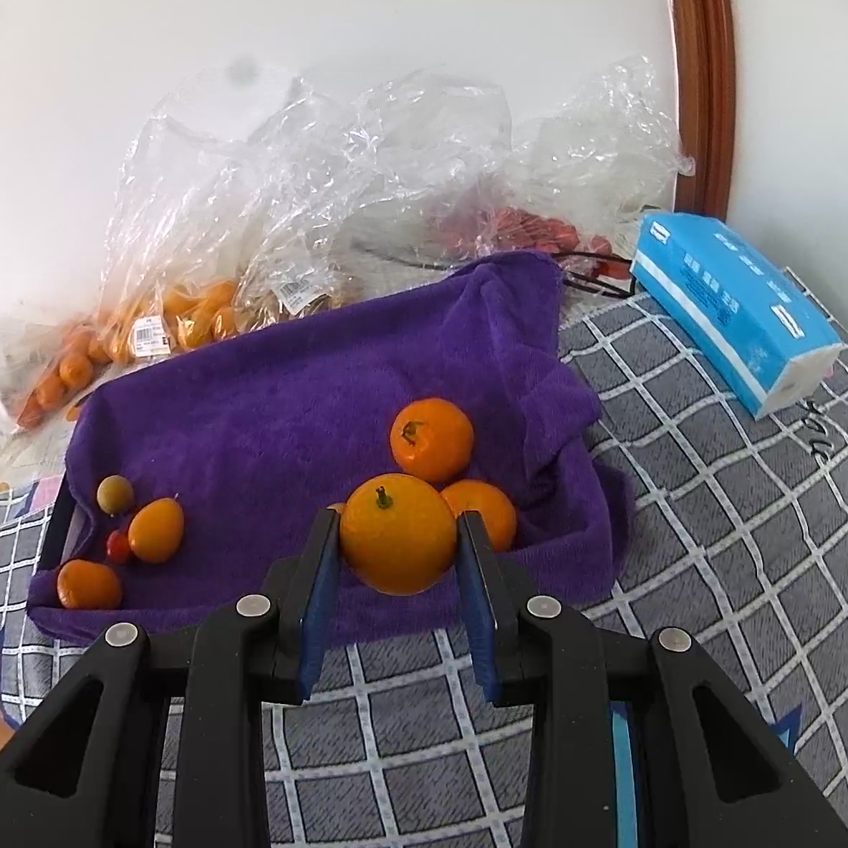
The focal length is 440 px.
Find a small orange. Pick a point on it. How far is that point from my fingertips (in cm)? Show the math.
Where the fingertips would meet: at (402, 532), depth ≈ 12.9 cm
Small orange: at (468, 493), depth ≈ 19.2 cm
Ahead = object depth − fingertip depth = 19.2 − 12.9 = 6.3 cm
Right of the fingertips ≈ 3.0 cm
Down from the fingertips ≈ 0.0 cm
Distance = √(ahead² + right² + down²) = √(6.3² + 3.0² + 0.0²) = 7.0 cm
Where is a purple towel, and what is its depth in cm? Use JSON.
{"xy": [261, 429], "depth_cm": 28.4}
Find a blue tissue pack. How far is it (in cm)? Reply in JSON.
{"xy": [766, 339], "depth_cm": 18.0}
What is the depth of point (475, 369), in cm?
27.5
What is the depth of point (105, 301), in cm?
35.2
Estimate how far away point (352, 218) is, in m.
0.295
